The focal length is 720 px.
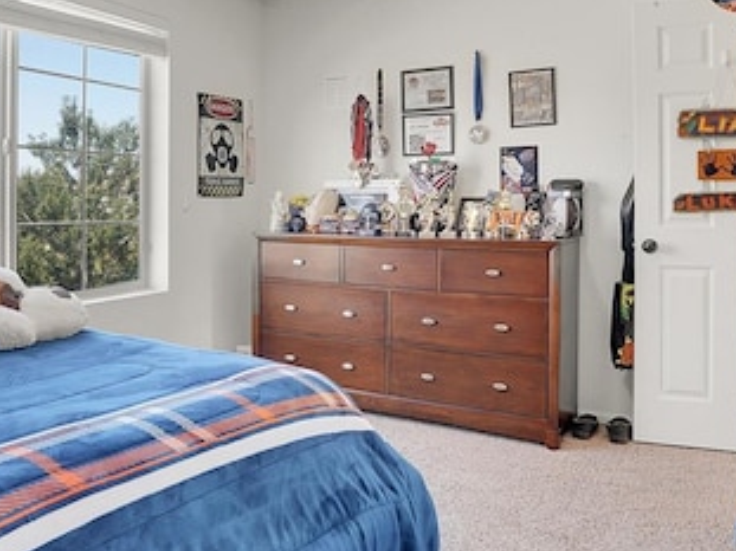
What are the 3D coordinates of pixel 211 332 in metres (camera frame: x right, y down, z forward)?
(-0.94, 0.33, 4.22)

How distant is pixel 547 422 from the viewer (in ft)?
11.3

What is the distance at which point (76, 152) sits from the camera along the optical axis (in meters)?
3.41

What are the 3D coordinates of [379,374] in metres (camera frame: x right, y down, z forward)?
(0.04, 0.50, 3.79)

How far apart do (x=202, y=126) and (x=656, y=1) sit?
246 centimetres

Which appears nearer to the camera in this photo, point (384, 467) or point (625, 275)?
point (384, 467)

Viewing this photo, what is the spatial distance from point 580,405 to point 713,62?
1.80 m

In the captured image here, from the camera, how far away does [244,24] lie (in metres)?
4.35

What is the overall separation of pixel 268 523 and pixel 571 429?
256 centimetres

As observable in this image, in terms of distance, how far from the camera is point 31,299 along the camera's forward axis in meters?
2.35

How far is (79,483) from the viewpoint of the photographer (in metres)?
1.21

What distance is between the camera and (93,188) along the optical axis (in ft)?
11.6

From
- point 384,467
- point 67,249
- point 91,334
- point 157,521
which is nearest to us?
point 157,521

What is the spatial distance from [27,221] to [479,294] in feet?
7.06

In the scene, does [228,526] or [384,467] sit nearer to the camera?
[228,526]

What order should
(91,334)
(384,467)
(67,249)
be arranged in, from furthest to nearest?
(67,249)
(91,334)
(384,467)

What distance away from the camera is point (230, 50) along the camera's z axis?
4244 millimetres

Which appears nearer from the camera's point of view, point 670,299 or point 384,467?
point 384,467

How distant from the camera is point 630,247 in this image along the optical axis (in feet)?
12.0

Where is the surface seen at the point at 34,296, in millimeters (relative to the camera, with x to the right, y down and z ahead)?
(-1141, 72, 2360)

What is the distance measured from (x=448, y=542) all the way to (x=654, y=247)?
178cm

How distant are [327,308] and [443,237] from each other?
744 millimetres

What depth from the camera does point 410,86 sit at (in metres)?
4.12
